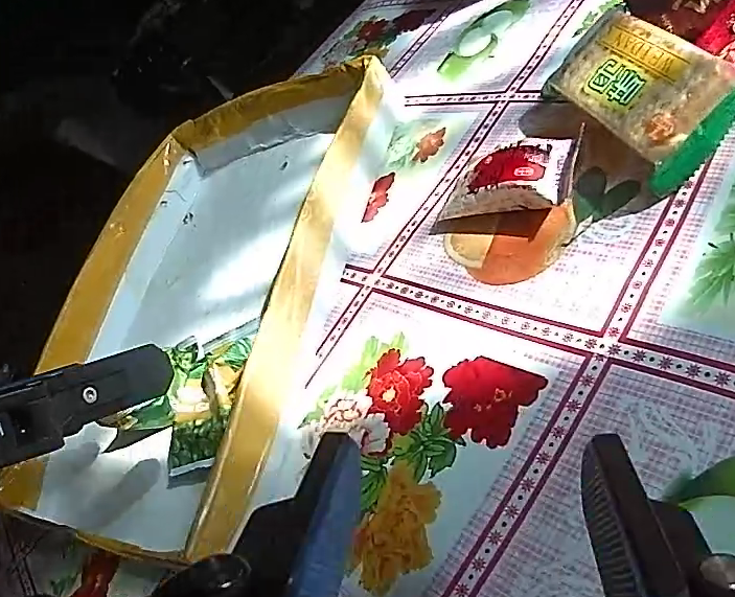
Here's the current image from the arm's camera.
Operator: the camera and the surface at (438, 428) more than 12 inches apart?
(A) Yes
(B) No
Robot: B
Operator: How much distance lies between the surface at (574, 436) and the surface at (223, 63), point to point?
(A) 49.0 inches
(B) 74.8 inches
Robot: B
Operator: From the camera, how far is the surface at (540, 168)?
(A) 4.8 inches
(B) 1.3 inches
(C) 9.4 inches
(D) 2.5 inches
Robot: C
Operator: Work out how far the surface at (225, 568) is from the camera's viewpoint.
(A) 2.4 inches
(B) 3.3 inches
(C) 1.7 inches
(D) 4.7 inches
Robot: B
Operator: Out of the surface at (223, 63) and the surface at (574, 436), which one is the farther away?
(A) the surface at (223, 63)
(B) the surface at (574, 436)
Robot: A
